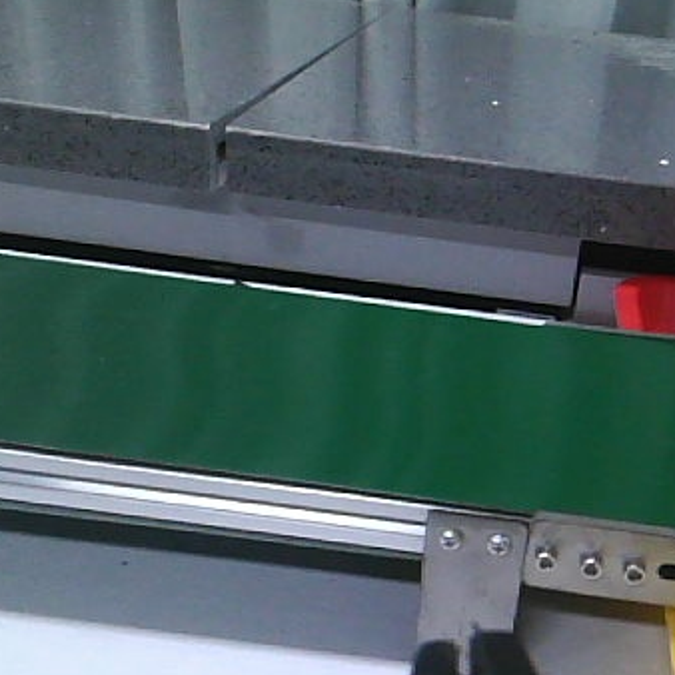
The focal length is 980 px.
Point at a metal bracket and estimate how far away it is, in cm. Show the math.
Pixel: (472, 564)
Edge pixels: (422, 588), (517, 600)
Apparent span = sqrt((517 - 422)^2 + (600 - 588)^2) = 96 px
Physical span: about 3.2 cm
Depth = focal length * physical span / apparent span = 980 * 3.2 / 96 = 32.7 cm
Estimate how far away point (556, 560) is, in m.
0.32
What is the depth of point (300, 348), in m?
0.40
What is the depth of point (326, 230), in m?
0.63
